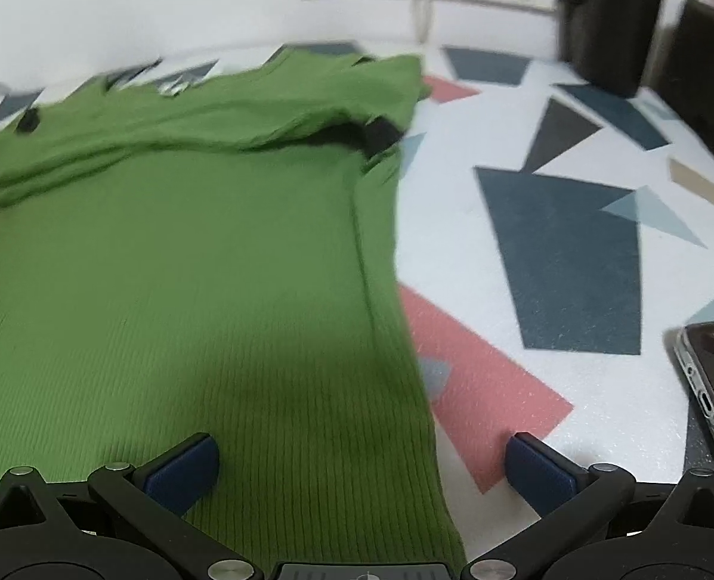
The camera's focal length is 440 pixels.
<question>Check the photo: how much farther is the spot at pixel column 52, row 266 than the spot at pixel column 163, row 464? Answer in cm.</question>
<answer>11.6 cm</answer>
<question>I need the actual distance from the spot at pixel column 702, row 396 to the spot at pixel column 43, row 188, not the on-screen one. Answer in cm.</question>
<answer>42.6 cm</answer>
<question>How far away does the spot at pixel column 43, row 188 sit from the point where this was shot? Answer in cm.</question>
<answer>27.4 cm</answer>
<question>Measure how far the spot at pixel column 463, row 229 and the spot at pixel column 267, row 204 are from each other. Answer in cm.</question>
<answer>10.5 cm</answer>
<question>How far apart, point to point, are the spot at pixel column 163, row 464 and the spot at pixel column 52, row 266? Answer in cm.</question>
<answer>18.2 cm</answer>
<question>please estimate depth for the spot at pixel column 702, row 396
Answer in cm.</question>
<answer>14.8 cm</answer>
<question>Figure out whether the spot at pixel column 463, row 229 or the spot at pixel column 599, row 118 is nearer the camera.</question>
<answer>The spot at pixel column 463, row 229</answer>
